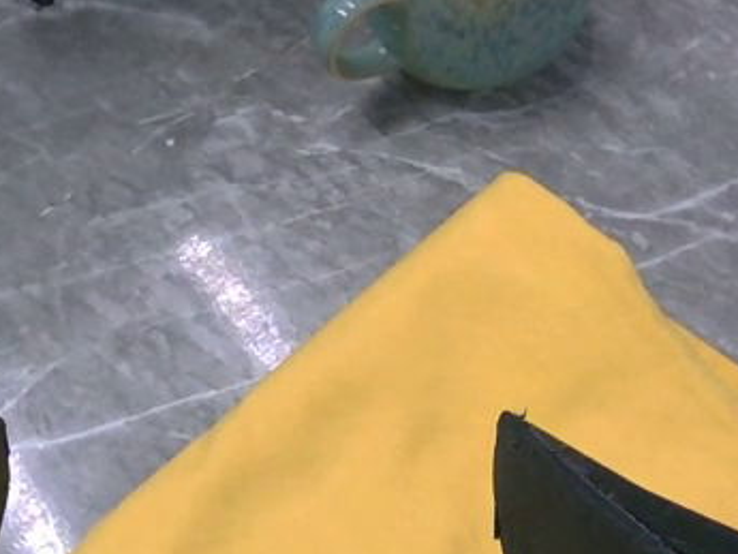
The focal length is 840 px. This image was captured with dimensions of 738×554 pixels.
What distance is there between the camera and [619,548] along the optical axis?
0.310 feet

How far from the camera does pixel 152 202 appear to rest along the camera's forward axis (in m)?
0.412

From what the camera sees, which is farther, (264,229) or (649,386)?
(264,229)

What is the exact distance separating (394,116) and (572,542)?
0.339 meters

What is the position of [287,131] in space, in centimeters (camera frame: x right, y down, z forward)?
(-4.2, -7.3, 42.7)

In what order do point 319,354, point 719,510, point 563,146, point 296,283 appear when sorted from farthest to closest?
point 563,146, point 296,283, point 319,354, point 719,510

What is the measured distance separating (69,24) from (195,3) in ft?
0.241

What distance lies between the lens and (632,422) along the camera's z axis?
0.318 m

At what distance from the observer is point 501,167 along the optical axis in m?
0.412

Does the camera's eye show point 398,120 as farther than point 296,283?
Yes

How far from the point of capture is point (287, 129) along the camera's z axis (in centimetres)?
42.8

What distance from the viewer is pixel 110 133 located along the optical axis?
43.4 centimetres

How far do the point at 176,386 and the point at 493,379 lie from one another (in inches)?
5.46

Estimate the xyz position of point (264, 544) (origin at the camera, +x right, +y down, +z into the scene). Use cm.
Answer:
(-3.9, 10.1, 31.0)

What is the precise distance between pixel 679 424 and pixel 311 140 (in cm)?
21.6

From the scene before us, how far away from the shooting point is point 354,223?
40.1 centimetres

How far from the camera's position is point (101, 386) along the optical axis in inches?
14.52

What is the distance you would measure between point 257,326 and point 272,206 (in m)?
0.064

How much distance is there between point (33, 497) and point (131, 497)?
0.189 ft

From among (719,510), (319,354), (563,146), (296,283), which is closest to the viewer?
(719,510)

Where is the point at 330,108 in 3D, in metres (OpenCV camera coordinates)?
(-0.020, -0.085, 0.433)

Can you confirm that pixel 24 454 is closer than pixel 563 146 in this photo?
Yes

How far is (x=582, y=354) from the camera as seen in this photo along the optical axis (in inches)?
12.91
